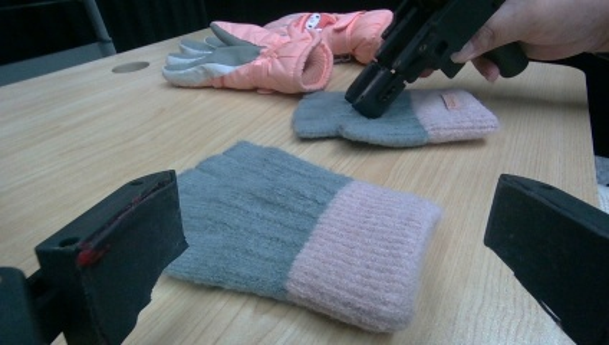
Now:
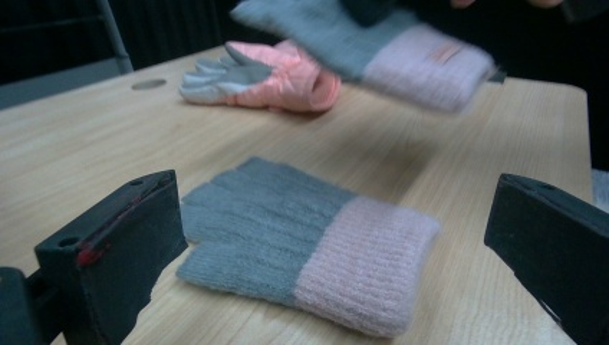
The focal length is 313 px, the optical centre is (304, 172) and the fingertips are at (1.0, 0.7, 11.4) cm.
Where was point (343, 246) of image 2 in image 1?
[338, 235]
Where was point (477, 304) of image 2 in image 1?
[482, 293]
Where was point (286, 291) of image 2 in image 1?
[277, 284]
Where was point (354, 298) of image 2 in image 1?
[351, 291]
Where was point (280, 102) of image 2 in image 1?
[270, 84]
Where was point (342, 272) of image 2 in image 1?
[338, 263]
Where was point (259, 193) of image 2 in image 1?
[247, 179]
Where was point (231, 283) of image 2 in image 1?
[218, 277]
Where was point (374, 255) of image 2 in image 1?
[372, 244]
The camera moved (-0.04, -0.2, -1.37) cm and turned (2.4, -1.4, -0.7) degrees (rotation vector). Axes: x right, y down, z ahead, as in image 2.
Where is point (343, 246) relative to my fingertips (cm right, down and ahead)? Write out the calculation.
Same point in image 1: (338, 235)
Lens distortion: small
Without the rotation = (338, 235) rotated by (-2.4, 1.4, 0.7) degrees = (345, 249)
Parallax in y = 249 − 246 = 3 px, too small to triangulate
Depth by eye ≈ 16.1 cm
Right of the camera = (x − centre x) × depth ÷ focal length = (343 − 304) × 16.1 ÷ 313 = 2.0 cm
Down from the camera = (y − centre y) × depth ÷ focal length = (246 − 172) × 16.1 ÷ 313 = 3.8 cm
Offset = (right, down, depth) − fingertips = (2.0, 3.8, 16.1) − (1.0, 0.7, 11.4) = (1.0, 3.1, 4.7) cm
Is that point where the fingertips would close? no
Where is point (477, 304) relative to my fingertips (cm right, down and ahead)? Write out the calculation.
Same point in image 1: (482, 293)
Lens distortion: small
Without the rotation = (482, 293) rotated by (-2.4, 1.4, 0.7) degrees = (494, 313)
Parallax in x = 494 − 477 = 17 px
Pixels from centre = 494 − 304 = 190 px
Depth = (focal length × move right − pixels from centre × move ahead) ÷ parallax = (313 × (-0.04) − 190 × (-1.37)) ÷ 17 = (-12.52 − (-260.3)) ÷ 17 = 247.78 ÷ 17 = 14.6 cm
Right of the camera = (x − centre x) × depth ÷ focal length = (477 − 304) × 14.6 ÷ 313 = 8.1 cm
Down from the camera = (y − centre y) × depth ÷ focal length = (304 − 172) × 14.6 ÷ 313 = 6.2 cm
Offset = (right, down, depth) − fingertips = (8.1, 6.2, 14.6) − (1.0, 0.7, 11.4) = (7.1, 5.5, 3.2) cm
Is that point where the fingertips would close? no
